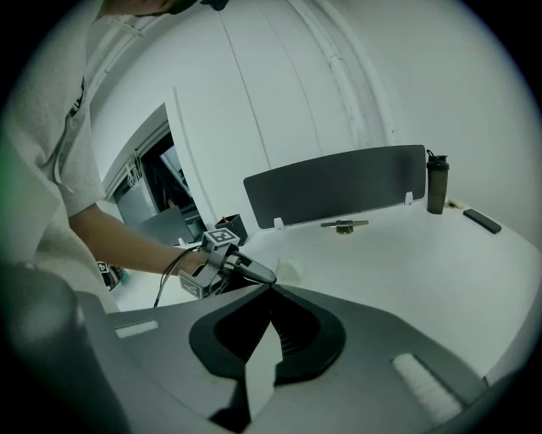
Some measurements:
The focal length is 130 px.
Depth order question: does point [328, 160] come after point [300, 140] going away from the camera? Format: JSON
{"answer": false}
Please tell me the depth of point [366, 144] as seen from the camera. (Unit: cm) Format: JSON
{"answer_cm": 50.0}
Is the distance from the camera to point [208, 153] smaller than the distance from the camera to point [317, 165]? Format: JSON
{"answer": false}
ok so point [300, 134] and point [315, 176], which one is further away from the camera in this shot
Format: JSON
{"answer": "point [300, 134]"}
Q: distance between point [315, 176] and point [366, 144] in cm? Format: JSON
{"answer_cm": 38.8}
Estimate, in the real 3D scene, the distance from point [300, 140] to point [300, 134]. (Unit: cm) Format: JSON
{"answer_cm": 3.3}
